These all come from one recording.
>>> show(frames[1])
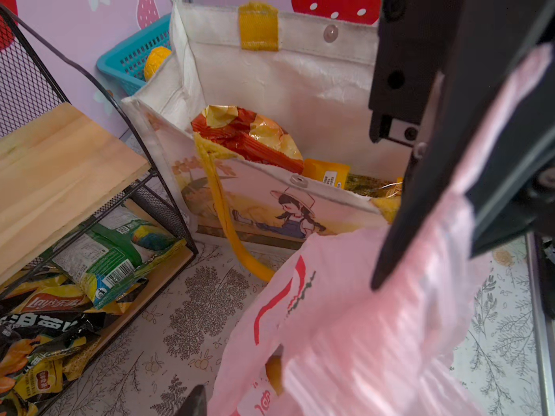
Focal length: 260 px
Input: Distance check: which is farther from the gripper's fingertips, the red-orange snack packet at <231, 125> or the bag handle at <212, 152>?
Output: the red-orange snack packet
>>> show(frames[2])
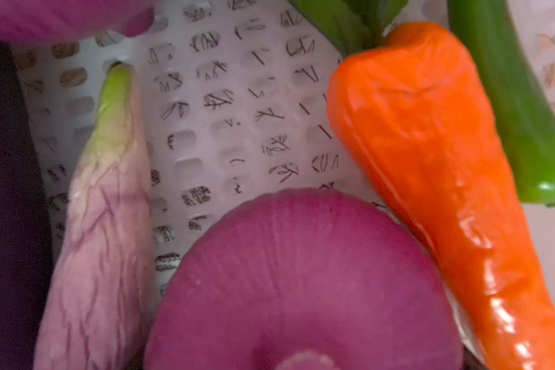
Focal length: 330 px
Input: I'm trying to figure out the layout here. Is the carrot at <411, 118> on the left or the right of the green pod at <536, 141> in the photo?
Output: left
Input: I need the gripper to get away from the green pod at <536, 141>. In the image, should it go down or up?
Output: down
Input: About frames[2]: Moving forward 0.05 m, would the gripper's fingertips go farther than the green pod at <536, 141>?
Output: yes
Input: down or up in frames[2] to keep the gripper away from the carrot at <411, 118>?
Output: down
